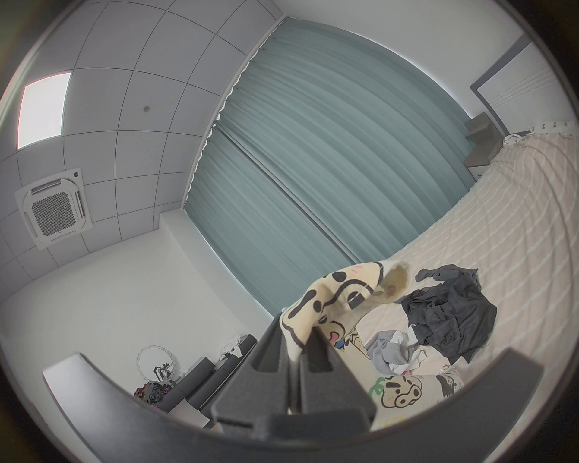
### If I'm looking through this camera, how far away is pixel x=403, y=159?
1.03 m

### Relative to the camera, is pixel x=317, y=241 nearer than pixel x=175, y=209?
yes

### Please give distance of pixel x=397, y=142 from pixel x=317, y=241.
1.17 m

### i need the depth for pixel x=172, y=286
1.93 m

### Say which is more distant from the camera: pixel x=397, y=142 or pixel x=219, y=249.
pixel x=219, y=249

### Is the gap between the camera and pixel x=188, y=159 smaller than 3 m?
yes

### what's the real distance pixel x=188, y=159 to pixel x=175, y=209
1.00 m

